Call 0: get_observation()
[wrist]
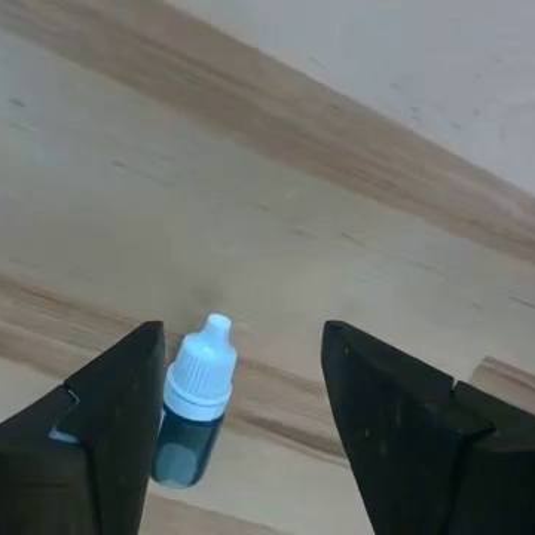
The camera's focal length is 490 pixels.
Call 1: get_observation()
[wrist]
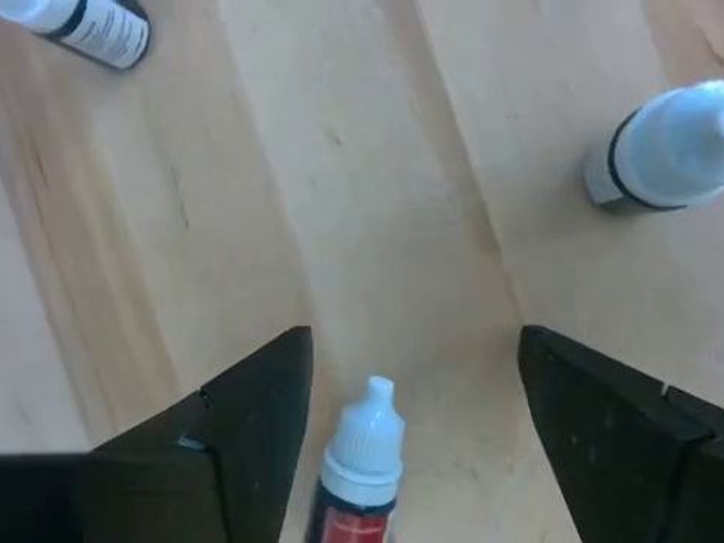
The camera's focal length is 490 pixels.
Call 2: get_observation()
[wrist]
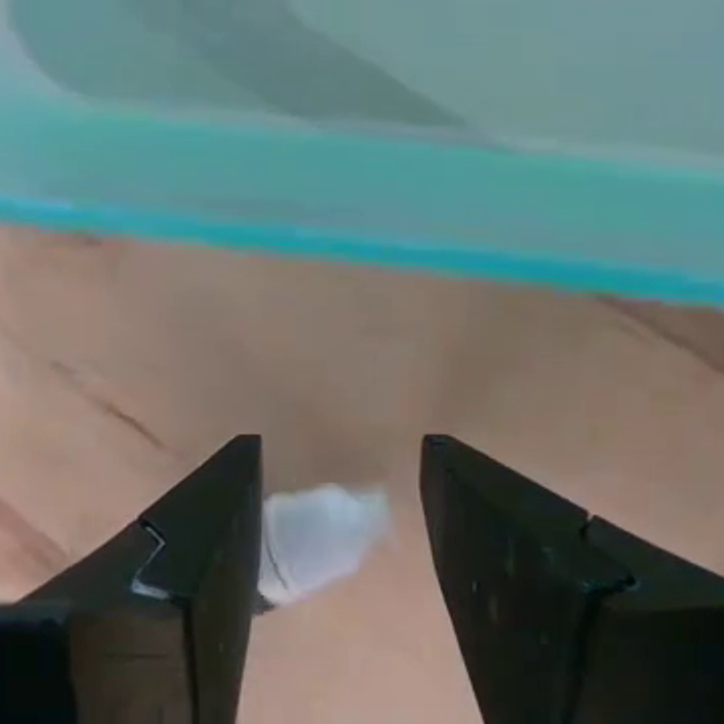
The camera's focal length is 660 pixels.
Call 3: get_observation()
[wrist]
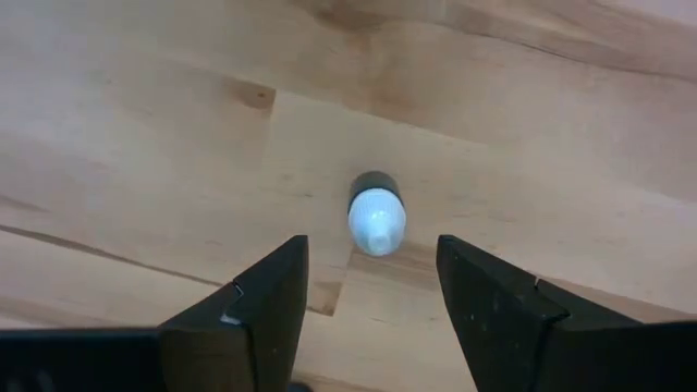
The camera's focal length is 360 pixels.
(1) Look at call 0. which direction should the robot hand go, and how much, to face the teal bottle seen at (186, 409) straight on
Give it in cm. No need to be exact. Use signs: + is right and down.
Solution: (-2, 2)
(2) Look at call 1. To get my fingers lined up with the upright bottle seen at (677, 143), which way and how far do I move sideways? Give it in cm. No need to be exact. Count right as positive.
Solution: 3
